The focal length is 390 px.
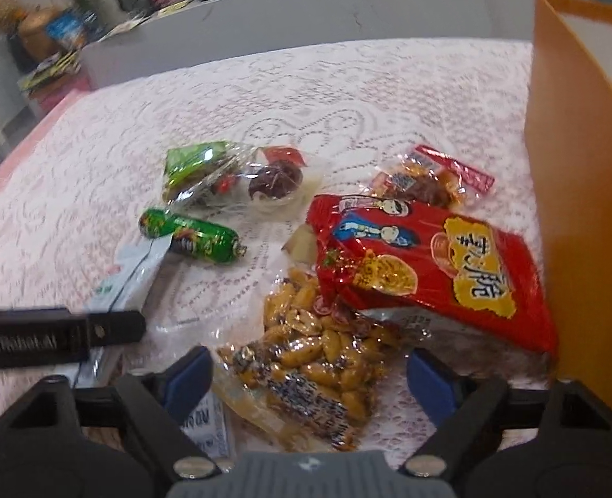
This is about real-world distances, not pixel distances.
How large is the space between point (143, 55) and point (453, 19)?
1.449 metres

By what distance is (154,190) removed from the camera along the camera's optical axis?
0.318 m

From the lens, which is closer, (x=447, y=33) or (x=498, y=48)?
(x=498, y=48)

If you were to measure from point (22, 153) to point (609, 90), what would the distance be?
27.97 inches

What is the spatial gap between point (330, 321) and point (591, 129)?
0.452 ft

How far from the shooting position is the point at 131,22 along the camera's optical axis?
1.634 meters

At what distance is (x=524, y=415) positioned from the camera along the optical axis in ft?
0.257

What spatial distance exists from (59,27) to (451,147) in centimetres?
233.2

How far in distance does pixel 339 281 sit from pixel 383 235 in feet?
0.113

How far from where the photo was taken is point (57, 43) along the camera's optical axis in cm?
169.6

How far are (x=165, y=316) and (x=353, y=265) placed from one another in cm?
13.0

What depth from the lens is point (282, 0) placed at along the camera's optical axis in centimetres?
140.5

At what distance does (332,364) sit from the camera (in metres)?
0.159

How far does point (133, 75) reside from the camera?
178.3cm

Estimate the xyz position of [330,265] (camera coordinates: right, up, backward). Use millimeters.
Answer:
(10, -7, -159)

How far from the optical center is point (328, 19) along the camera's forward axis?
1442 mm

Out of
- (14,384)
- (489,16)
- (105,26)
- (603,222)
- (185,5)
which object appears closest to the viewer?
(603,222)

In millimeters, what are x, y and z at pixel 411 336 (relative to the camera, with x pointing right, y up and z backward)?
(48, -40, -173)

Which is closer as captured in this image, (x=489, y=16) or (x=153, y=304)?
(x=153, y=304)

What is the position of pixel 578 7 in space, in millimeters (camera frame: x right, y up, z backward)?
(180, 163, -177)

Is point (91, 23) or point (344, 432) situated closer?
point (344, 432)

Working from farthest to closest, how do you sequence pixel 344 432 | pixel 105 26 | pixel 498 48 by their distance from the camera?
pixel 105 26 > pixel 498 48 > pixel 344 432

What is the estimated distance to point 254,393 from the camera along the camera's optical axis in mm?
164
